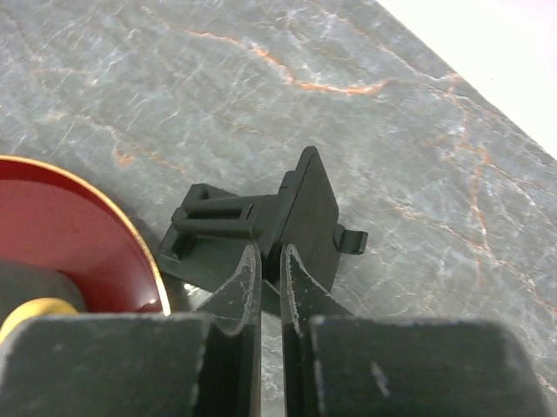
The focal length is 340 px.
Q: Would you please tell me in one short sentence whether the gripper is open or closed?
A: The gripper looks closed, or very nearly so.
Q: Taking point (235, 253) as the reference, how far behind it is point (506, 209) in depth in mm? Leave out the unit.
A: 68
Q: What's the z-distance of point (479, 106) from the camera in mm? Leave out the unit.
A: 280
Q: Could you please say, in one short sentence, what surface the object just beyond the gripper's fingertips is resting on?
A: It is resting on a grey, marble-patterned surface.
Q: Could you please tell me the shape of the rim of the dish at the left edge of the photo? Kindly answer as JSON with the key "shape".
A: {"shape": "curved"}
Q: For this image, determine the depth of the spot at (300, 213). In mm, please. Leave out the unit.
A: 165
